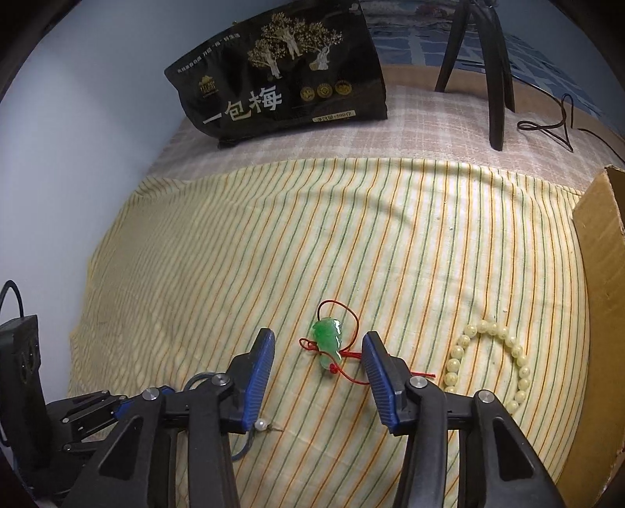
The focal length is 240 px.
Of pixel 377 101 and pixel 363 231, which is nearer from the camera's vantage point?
pixel 363 231

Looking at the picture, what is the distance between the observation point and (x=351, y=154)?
200 mm

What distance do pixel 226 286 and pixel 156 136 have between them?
0.42 metres

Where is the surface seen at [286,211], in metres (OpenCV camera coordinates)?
(-0.023, -0.048, 0.189)

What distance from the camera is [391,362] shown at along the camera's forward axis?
3.40 inches

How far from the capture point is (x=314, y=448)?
114 millimetres

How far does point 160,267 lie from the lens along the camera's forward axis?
0.21 meters

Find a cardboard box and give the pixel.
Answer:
(602, 296)

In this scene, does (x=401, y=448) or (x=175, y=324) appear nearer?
(x=401, y=448)

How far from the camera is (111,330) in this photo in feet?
0.70

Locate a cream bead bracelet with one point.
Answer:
(488, 361)

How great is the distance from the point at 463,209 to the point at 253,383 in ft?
0.54

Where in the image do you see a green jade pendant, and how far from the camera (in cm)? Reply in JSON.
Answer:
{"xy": [327, 339], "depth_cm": 13.6}

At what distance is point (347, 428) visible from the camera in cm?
11.4

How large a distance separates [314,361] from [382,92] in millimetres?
244

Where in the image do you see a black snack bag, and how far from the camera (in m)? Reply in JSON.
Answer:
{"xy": [281, 74], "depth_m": 0.183}

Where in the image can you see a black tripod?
(494,58)

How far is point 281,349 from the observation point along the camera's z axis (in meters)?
0.15

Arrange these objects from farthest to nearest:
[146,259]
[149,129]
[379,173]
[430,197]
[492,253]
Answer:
[149,129]
[146,259]
[379,173]
[430,197]
[492,253]

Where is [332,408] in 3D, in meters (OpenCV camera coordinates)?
(0.010, 0.078, 0.122)

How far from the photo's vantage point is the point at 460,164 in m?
0.15

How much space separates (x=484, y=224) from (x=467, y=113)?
164mm
